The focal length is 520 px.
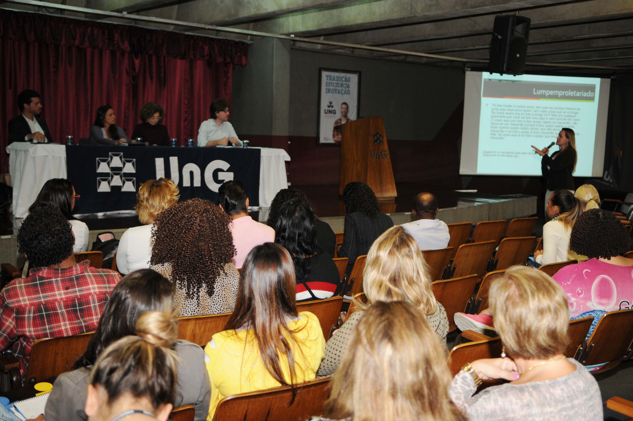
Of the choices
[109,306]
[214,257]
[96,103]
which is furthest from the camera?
[96,103]

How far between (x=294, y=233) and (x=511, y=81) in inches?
322

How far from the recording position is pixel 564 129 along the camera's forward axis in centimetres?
698

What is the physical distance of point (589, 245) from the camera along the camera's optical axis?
2641 millimetres

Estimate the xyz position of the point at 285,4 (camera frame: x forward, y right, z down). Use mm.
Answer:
(6918, -417, -2735)

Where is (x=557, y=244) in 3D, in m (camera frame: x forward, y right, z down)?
(3.71, 1.72, 0.24)

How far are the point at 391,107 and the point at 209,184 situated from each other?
5907mm

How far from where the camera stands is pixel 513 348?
1513 millimetres

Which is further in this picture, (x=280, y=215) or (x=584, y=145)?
(x=584, y=145)

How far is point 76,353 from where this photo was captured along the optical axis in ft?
6.33

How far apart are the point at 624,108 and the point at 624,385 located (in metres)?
10.3

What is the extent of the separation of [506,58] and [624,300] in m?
4.52

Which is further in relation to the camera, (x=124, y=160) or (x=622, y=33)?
(x=622, y=33)

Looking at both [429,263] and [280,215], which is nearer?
[280,215]

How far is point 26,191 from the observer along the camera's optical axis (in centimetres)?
504

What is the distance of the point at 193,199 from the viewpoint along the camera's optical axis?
98.4 inches

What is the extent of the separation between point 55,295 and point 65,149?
3508 millimetres

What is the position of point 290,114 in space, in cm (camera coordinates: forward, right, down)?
(966, -49, -178)

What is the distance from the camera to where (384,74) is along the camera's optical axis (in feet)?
35.4

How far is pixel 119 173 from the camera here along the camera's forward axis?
5.52 metres

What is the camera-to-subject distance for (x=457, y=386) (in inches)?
61.4

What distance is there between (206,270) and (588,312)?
6.12ft

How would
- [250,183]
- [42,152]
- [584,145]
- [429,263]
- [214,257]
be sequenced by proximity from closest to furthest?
[214,257] → [429,263] → [42,152] → [250,183] → [584,145]
